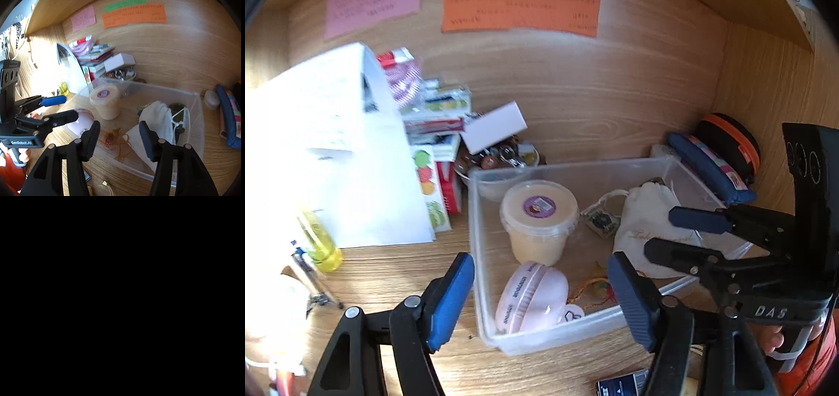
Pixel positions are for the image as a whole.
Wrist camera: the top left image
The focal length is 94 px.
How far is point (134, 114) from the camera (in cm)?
22.8
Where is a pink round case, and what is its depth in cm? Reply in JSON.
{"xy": [81, 122], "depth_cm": 16.9}
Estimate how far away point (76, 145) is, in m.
0.068
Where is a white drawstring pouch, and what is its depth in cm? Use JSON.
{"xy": [156, 119], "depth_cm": 12.1}
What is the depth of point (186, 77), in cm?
23.0
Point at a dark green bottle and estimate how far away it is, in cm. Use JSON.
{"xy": [178, 117], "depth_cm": 13.4}
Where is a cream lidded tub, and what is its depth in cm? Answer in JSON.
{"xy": [107, 102], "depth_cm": 18.7}
